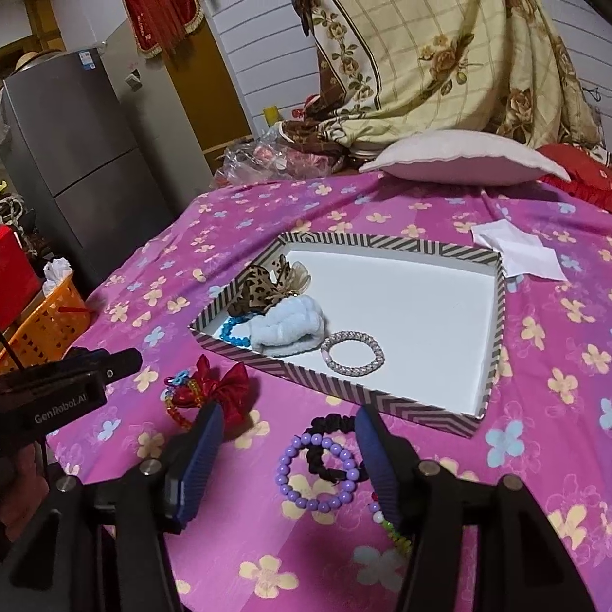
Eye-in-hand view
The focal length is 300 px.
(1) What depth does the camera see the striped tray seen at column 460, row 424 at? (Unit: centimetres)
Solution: That's 18.6 centimetres.
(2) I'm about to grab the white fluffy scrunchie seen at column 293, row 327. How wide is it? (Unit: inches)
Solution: It measures about 2.2 inches.
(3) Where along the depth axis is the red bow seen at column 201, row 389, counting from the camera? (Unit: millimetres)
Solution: The red bow seen at column 201, row 389 sits about 304 millimetres away.
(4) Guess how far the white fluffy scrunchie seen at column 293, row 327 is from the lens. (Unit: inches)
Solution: It's about 11.9 inches away.
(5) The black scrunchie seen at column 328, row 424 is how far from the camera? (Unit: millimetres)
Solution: 237 millimetres or so.
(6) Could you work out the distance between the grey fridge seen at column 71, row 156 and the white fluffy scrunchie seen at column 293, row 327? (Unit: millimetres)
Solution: That's roughly 1350 millimetres.
